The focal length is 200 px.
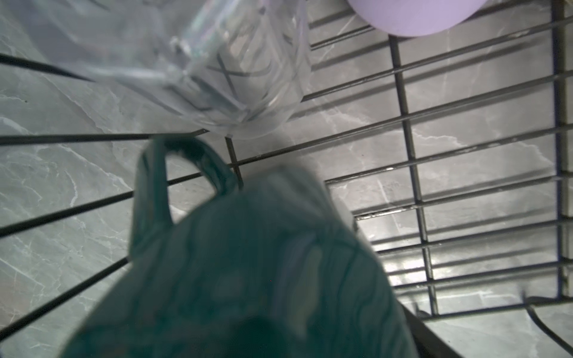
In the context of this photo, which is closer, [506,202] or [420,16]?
[420,16]

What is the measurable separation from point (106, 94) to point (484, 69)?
0.854 ft

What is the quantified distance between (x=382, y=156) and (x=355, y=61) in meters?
0.06

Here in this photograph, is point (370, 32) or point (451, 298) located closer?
point (370, 32)

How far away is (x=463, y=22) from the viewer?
11.8 cm

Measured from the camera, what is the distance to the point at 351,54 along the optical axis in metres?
0.13

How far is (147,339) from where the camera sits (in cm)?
6.1

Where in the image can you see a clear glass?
(217, 61)

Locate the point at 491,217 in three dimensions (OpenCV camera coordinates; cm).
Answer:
(14.7, 2.4, 13.6)

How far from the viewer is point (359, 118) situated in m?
0.13

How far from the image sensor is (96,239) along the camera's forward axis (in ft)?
0.58

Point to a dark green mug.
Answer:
(248, 264)

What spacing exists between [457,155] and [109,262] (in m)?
0.28

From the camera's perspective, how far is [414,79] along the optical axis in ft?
0.41

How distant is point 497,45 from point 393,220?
0.11 m

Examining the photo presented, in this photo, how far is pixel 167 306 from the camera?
0.226 feet

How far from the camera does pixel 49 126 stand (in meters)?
0.17

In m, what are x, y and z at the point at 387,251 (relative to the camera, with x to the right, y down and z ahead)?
(0.082, 0.050, 0.148)

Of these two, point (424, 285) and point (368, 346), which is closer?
point (368, 346)
